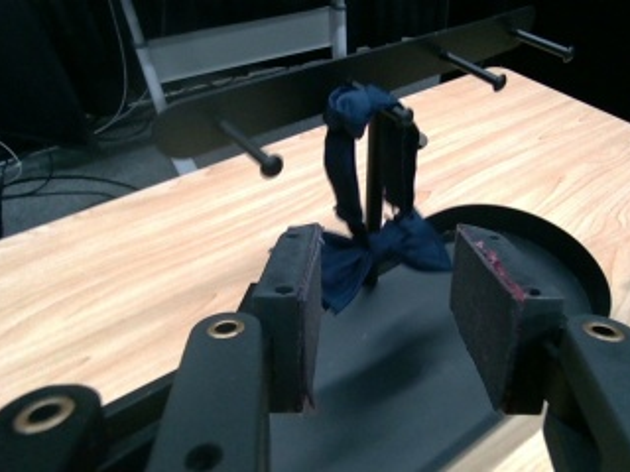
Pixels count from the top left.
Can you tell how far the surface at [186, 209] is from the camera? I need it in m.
The surface at [186, 209] sits about 0.433 m away.
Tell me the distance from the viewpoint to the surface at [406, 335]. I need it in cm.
Around 31.0 cm.
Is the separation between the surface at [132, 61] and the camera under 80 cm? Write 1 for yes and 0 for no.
0
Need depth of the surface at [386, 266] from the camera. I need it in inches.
About 13.9 in from the camera.
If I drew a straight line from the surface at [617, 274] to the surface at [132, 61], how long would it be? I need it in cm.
I'd say 189.7 cm.
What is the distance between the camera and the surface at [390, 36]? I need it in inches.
The surface at [390, 36] sits about 92.8 in away.
